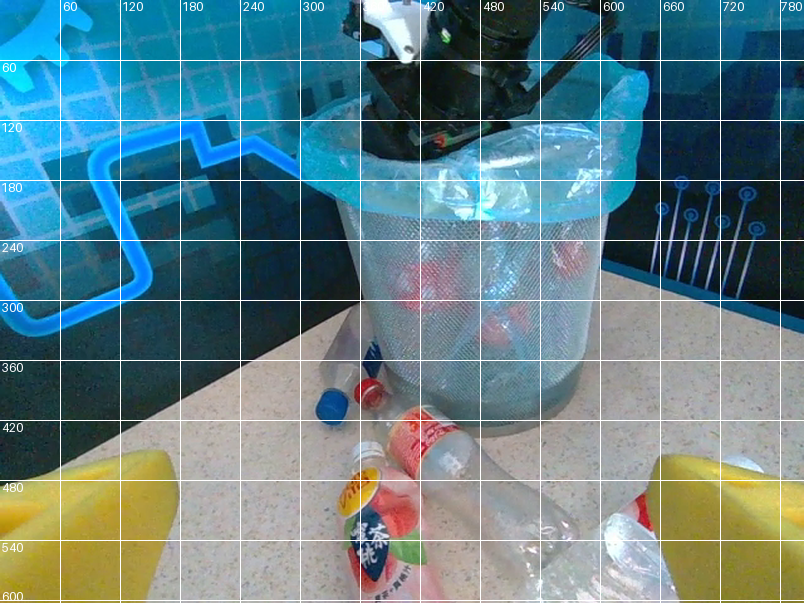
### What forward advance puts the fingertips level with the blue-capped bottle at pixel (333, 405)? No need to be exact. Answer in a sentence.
The fingertips would come level with the blue-capped bottle at pixel (333, 405) after a forward move of 32 cm.

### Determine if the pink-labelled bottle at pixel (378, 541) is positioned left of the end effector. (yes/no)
yes

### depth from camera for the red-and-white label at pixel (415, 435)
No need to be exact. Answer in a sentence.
The camera sees the red-and-white label at pixel (415, 435) at a depth of 42 cm.

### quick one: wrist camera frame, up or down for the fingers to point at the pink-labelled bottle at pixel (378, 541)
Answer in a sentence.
In my own camera frame, to point at the pink-labelled bottle at pixel (378, 541) I have to go down.

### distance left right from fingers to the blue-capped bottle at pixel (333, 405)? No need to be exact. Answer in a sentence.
The TCP must translate sideways to align with the blue-capped bottle at pixel (333, 405), by 8 cm left.

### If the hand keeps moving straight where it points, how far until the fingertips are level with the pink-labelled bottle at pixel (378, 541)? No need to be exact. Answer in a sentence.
The pink-labelled bottle at pixel (378, 541) lies ahead of the gripper tips, along the gripper axis, by 15 cm.

